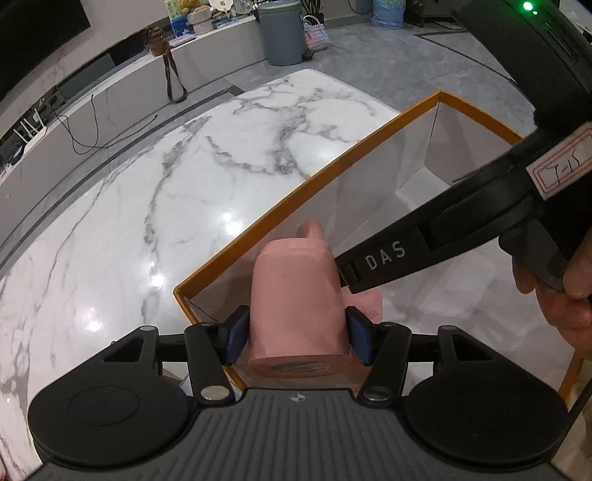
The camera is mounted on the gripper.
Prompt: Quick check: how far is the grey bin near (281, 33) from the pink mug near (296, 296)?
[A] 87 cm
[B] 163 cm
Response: B

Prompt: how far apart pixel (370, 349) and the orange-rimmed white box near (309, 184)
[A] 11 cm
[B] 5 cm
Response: A

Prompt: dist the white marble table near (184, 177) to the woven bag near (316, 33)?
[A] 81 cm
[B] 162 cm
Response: B

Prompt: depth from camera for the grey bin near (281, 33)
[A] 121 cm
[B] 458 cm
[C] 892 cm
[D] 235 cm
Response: A

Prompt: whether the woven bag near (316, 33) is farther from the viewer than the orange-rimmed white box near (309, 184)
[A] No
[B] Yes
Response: B

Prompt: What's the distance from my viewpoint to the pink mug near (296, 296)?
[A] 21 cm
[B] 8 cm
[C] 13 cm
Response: C

